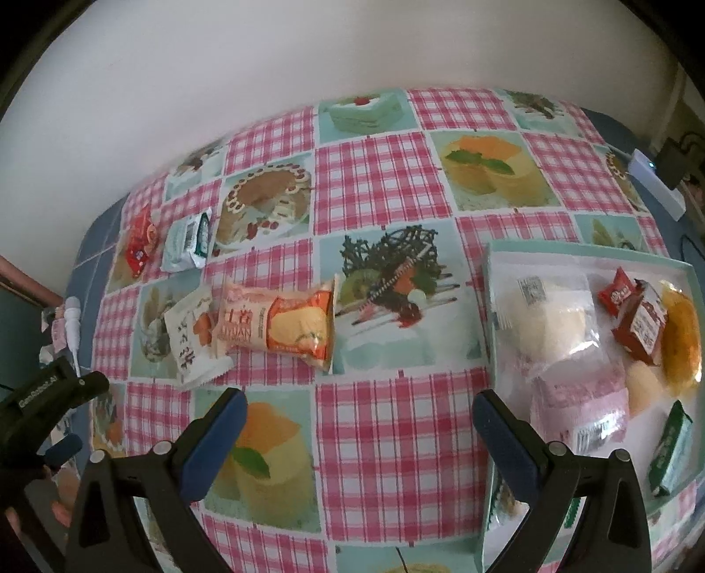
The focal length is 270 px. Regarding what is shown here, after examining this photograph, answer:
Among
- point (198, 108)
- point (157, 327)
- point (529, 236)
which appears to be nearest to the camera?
point (529, 236)

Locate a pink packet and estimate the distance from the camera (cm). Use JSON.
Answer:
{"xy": [582, 401], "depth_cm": 9.8}

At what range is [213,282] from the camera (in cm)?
23.5

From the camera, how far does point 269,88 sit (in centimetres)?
27.0

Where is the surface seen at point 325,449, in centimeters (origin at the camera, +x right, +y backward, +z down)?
(-2.2, -16.7, 9.5)

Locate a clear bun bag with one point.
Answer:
(547, 318)

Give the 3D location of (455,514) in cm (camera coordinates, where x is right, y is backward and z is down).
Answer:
(6.6, -13.5, 13.7)

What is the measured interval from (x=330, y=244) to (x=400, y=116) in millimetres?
186

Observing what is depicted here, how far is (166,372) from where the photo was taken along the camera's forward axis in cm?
21.4

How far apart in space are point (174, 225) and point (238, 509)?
0.955 ft

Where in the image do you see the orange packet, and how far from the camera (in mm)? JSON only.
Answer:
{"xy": [282, 329], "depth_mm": 168}

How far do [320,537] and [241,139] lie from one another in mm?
434

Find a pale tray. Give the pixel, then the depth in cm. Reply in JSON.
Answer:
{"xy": [586, 251], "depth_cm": 15.2}

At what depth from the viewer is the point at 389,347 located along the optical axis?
18.4 cm

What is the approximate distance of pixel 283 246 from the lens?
0.752ft

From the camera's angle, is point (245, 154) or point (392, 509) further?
point (245, 154)

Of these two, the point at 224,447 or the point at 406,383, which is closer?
the point at 224,447

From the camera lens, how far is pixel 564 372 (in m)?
0.117

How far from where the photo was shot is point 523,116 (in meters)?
0.227

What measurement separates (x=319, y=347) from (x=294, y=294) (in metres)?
0.043

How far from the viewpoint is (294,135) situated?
0.270m

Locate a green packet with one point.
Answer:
[672,445]
